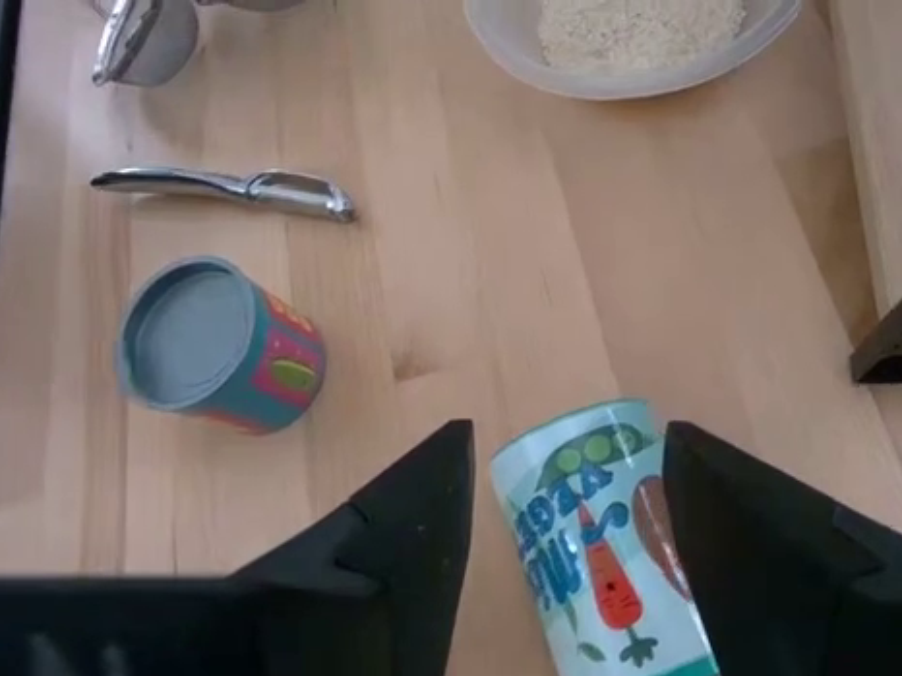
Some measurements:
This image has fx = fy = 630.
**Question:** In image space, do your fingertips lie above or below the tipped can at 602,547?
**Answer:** The fingertips appear above the tipped can at 602,547 in the picture.

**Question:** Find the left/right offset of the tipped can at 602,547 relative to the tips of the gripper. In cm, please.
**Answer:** For the tipped can at 602,547: 1.4 cm to the right.

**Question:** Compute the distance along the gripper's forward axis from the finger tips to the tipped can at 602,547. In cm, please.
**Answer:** About 5.6 cm along the axis.

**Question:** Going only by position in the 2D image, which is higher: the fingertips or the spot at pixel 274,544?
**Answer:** In the 2D image, the fingertips appear higher than the spot at pixel 274,544.

